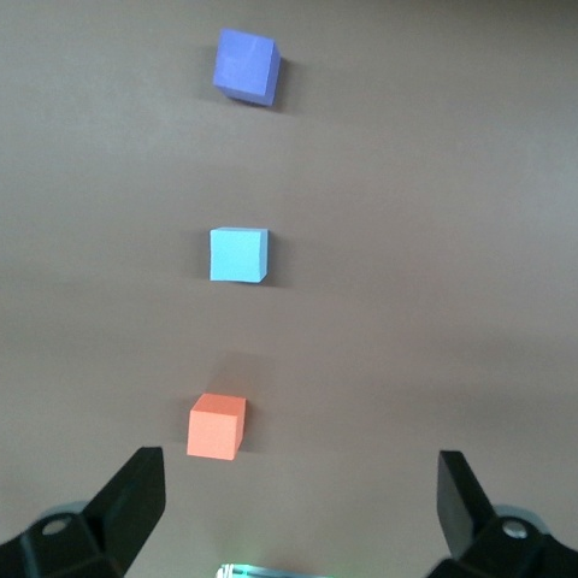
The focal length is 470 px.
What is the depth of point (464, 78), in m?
0.572
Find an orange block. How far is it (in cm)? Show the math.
Pixel: (217, 416)
Edges: (212, 456), (219, 395)
Span in the image = sqrt((219 - 212)^2 + (456 - 395)^2) = 61 px
Physical span ≈ 7.9 cm
Distance from the camera = focal length * physical span / span in the image = 470 * 7.9 / 61 = 60.9 cm
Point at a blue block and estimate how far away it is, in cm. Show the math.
Pixel: (246, 57)
Edges: (216, 62), (277, 72)
Span in the image = sqrt((277 - 216)^2 + (72 - 62)^2) = 62 px
Physical span ≈ 6.8 cm
Distance from the camera = focal length * physical span / span in the image = 470 * 6.8 / 62 = 51.5 cm
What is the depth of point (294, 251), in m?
0.611
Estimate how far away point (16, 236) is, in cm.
60.6
